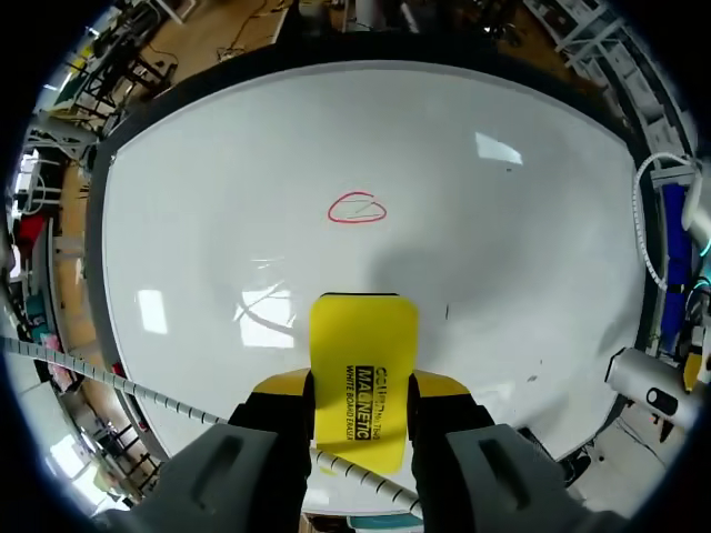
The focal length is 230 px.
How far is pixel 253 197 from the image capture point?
0.572ft

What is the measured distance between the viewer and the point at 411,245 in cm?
17.5

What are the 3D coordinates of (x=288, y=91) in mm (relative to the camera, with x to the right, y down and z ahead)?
(-69, -169, 164)

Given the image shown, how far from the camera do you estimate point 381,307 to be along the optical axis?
96 mm

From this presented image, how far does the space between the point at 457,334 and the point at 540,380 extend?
0.459 feet

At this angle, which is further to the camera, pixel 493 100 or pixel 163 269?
pixel 163 269

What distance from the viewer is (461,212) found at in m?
0.172

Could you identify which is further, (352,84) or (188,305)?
(188,305)

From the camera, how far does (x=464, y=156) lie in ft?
0.548

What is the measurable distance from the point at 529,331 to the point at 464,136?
0.629 feet

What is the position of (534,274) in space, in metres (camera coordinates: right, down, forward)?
(0.162, 0.003, 0.175)

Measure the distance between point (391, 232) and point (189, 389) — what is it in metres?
0.281

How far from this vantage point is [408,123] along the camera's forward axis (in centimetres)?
16.6

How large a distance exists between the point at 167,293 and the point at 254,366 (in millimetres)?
125

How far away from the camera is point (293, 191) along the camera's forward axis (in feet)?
0.569

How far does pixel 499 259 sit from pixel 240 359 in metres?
0.249

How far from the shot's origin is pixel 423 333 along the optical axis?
18.2 cm

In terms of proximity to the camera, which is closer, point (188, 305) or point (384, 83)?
point (384, 83)

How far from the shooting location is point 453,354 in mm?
183

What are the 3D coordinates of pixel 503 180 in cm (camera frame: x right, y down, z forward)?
(12.6, -8.1, 16.8)

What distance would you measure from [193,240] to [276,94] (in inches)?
6.25
